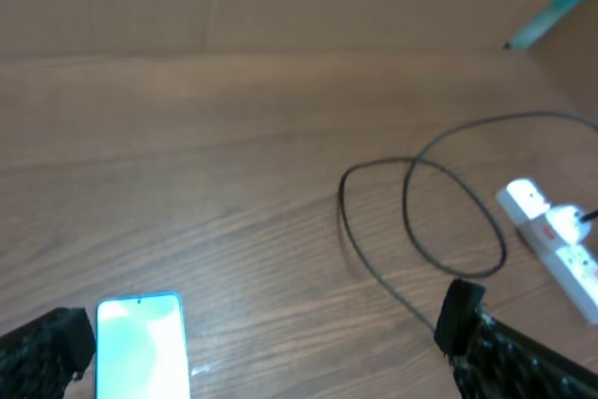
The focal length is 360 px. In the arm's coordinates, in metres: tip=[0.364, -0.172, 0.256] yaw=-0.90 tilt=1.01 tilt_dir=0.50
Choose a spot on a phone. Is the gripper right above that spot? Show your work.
Phone: pixel (140, 354)
Spot straight below the gripper: (171, 382)
Offset right in the image ≈ -0.030 m
Offset up in the image ≈ 0.021 m
Image right, in the arm's axes = (cos(yaw), sin(yaw)) = (cos(-0.90), sin(-0.90)) = (0.622, -0.783)
Image up, in the arm's axes = (-sin(yaw), cos(yaw)) = (0.783, 0.622)
Move = offset right × image right + offset up × image up = -0.030 × (0.622, -0.783) + 0.021 × (0.783, 0.622) = (-0.002, 0.037) m
Target = tip + move = (0.364, -0.172) + (-0.002, 0.037) = (0.362, -0.135) m
Distance to move = √((-0.002)² + 0.037²) = 0.037 m
Lined up (within 0.02 m)? 0.037 ≥ 0.02, so no
